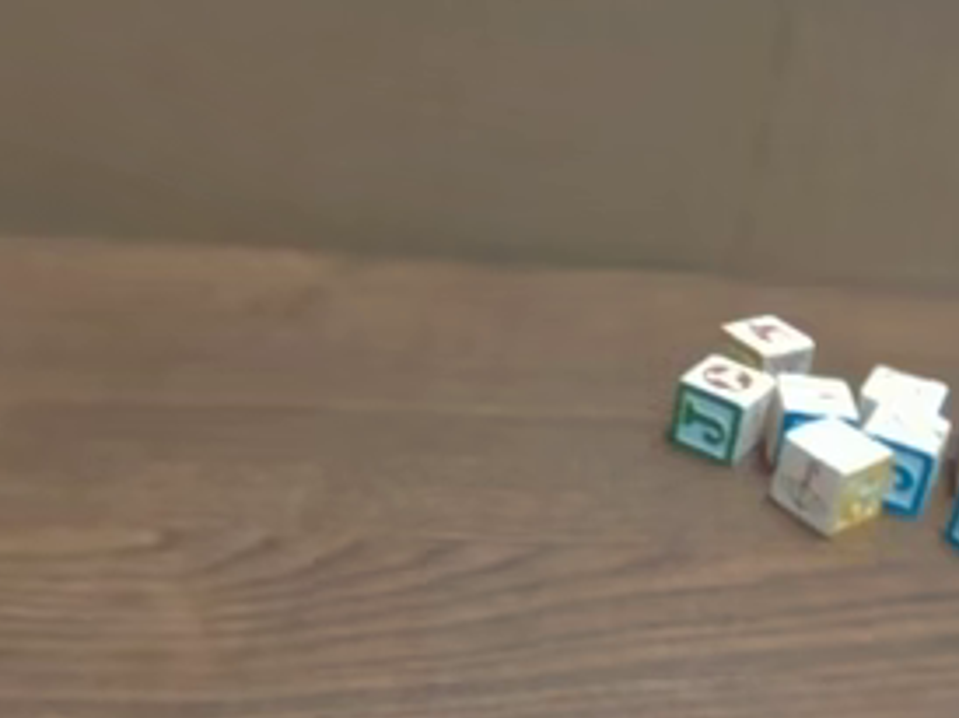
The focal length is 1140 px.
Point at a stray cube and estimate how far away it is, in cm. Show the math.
Position in the image: (831, 481)
Opposite edges: (782, 453), (879, 501)
Span in pixels = √((879 − 782)² + (501 − 453)²) = 108 px
Real span ≈ 4.0 cm
Depth = focal length × real span ÷ span in pixels = 1140 × 4.0 ÷ 108 = 42.2 cm
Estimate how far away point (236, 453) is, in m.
0.435
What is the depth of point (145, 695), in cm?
32.3
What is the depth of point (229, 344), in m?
0.510
